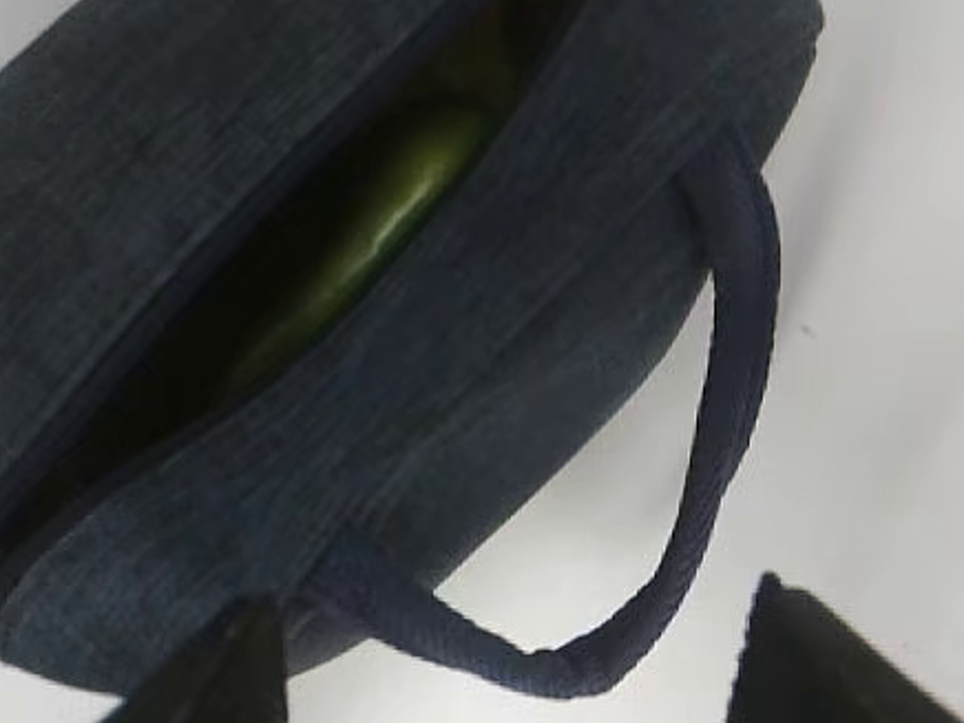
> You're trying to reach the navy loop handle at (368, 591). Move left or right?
left
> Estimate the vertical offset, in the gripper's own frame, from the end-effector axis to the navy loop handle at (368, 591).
down: 33 mm
